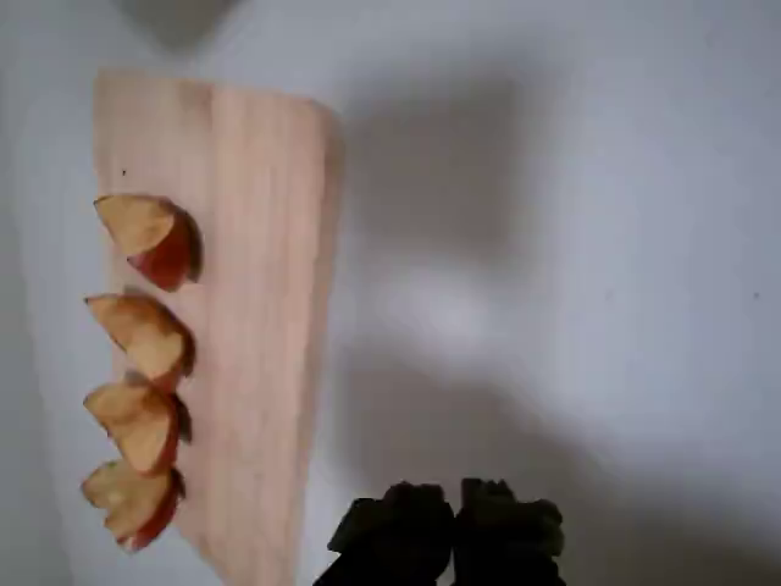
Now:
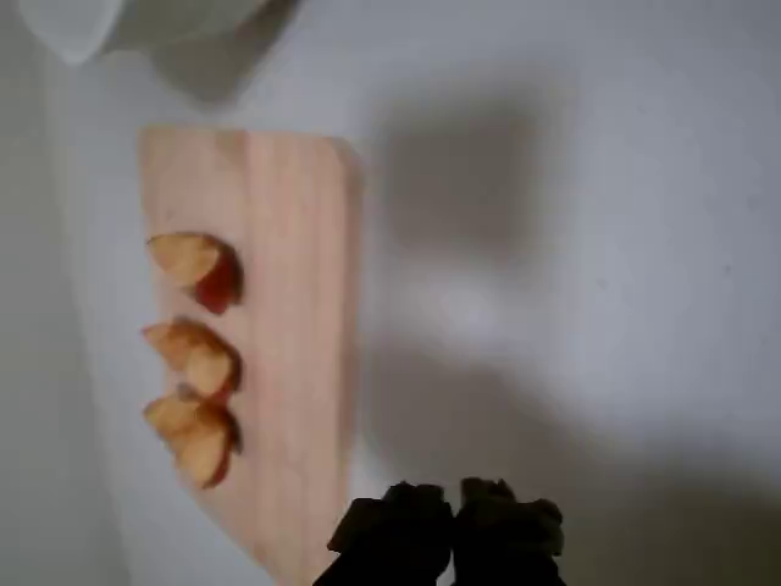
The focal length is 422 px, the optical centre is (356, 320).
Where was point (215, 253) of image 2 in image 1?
[170, 220]
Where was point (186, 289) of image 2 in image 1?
[134, 259]
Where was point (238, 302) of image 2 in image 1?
[194, 278]
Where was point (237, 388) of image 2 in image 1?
[188, 373]
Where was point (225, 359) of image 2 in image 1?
[176, 339]
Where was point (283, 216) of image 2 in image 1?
[251, 186]
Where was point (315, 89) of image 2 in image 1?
[297, 42]
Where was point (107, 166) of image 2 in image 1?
[60, 114]
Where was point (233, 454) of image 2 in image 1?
[181, 443]
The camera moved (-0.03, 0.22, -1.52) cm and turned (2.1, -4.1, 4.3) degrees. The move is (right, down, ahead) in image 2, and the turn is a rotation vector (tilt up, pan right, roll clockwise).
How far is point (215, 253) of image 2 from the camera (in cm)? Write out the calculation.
Match in image 1: (170, 220)
Lens distortion: small
Corrected for the turn = (170, 220) rotated by (-2.1, 4.1, -4.3) degrees = (200, 251)
Parallax in x = 200 - 215 = -15 px
Pixels from centre = 200 - 356 = -156 px
Depth = (focal length * move right - pixels from centre * move ahead) / parallax = (422 * (-0.03) - (-156) * (-1.52)) / (-15) = (-12.66 - 237.12) / (-15) = -249.78 / (-15) = 16.7 cm
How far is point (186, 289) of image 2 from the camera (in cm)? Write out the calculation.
Match in image 1: (134, 259)
Lens distortion: small
Corrected for the turn = (134, 259) rotated by (-2.1, 4.1, -4.3) degrees = (169, 292)
Parallax in x = 169 - 186 = -17 px
Pixels from centre = 169 - 356 = -187 px
Depth = (focal length * move right - pixels from centre * move ahead) / parallax = (422 * (-0.03) - (-187) * (-1.52)) / (-17) = (-12.66 - 284.24) / (-17) = -296.9 / (-17) = 17.5 cm
